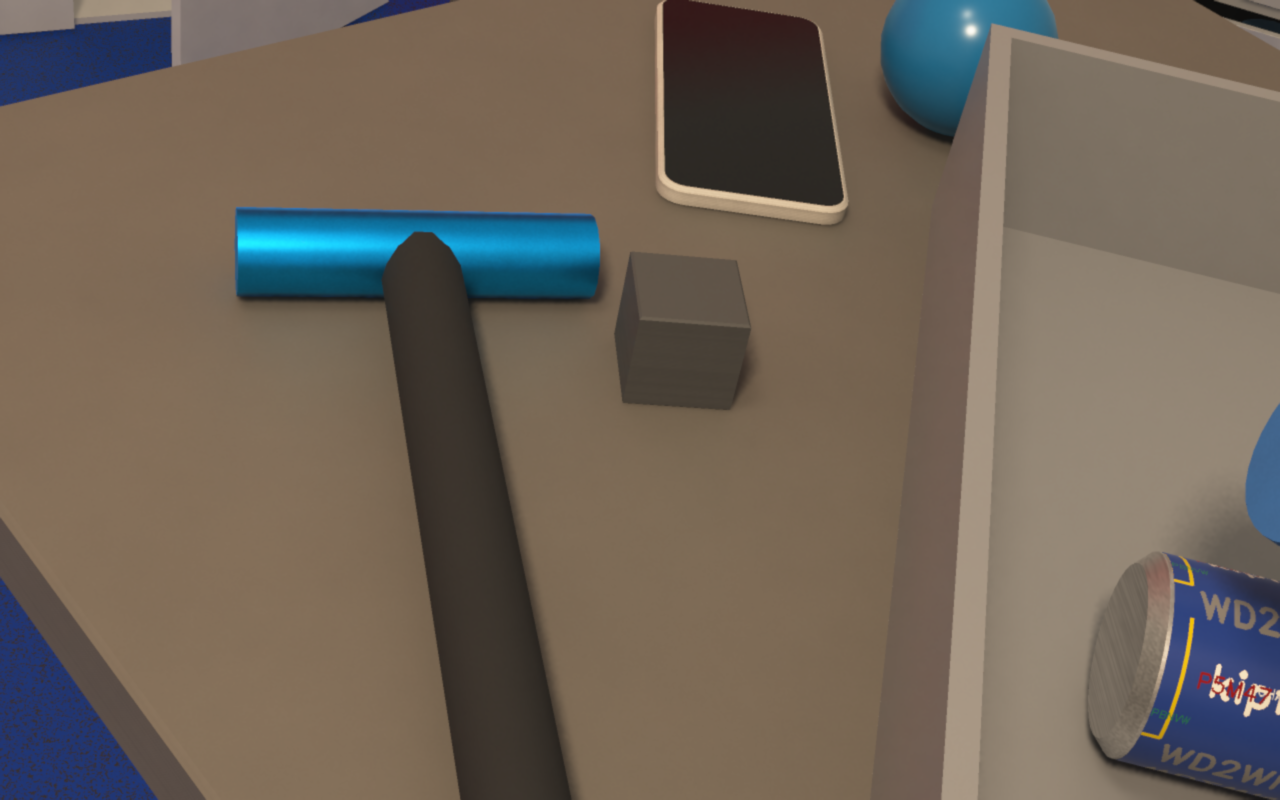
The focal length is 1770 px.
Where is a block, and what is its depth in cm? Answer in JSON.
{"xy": [681, 331], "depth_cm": 51.4}
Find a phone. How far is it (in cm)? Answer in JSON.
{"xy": [745, 114], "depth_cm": 65.6}
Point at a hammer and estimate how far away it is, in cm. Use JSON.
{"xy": [450, 440], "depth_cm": 46.8}
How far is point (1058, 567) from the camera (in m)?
0.502
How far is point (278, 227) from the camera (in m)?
0.526
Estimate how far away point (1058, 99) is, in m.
0.601
